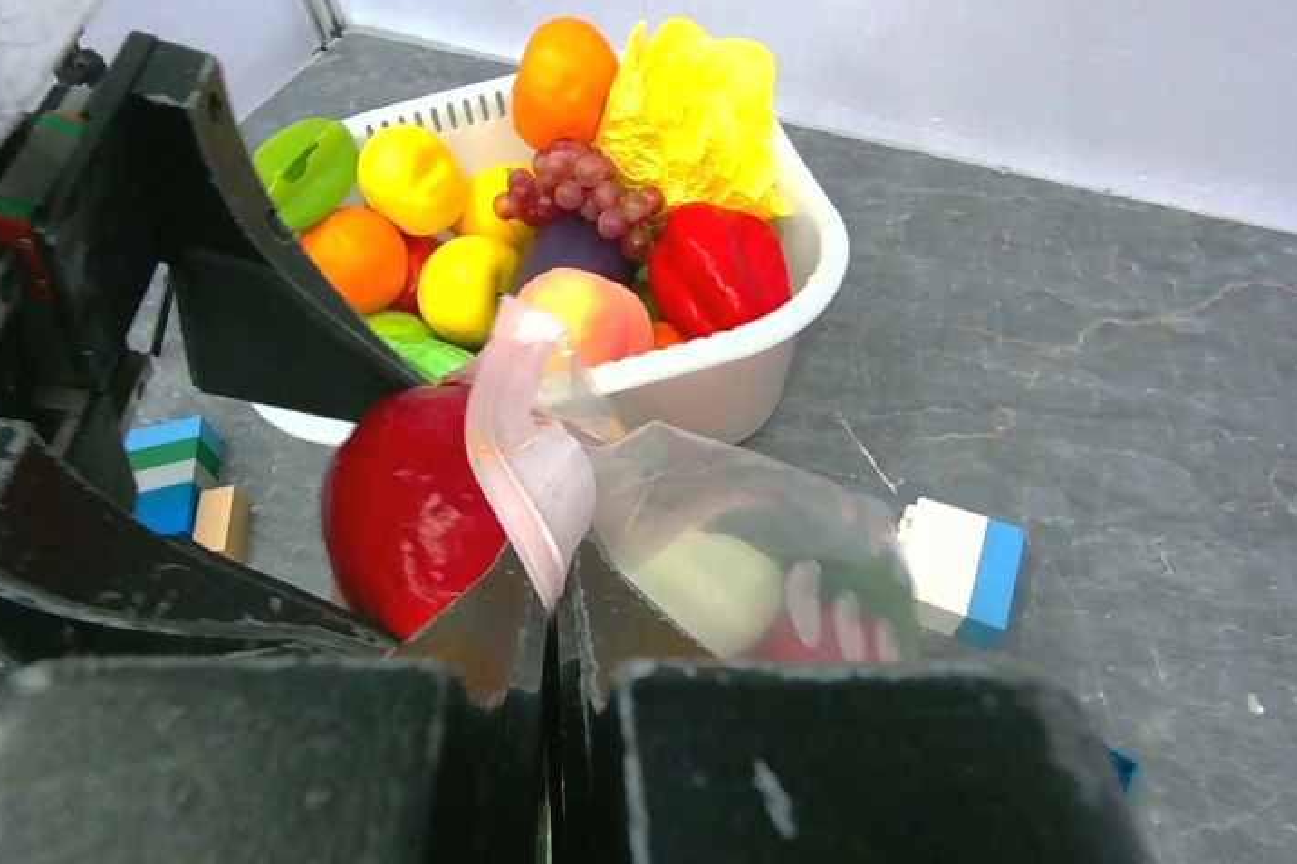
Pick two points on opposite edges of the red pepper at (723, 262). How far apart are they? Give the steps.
Real size ≈ 7.6 cm
Opposite edges: (649, 281), (781, 248)
Size in pixels = √((781 - 649)² + (281 - 248)²) = 136 px
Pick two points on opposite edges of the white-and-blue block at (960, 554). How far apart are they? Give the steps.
Real size ≈ 7.1 cm
Opposite edges: (936, 632), (974, 512)
Size in pixels = √((974 - 936)² + (632 - 512)²) = 126 px
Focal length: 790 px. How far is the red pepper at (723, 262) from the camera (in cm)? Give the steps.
Distance = focal length × real size / size in pixels = 790 × 7.6 / 136 = 44.1 cm
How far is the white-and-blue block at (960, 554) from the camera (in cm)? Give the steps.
Distance = focal length × real size / size in pixels = 790 × 7.1 / 126 = 44.5 cm
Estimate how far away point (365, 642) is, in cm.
18.1
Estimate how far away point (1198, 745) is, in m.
0.390
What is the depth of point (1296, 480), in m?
0.461
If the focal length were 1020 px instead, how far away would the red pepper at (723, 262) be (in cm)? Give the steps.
Distance = focal length × real size / size in pixels = 1020 × 7.6 / 136 = 57.0 cm
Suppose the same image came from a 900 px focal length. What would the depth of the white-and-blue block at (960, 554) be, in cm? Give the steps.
Distance = focal length × real size / size in pixels = 900 × 7.1 / 126 = 50.7 cm
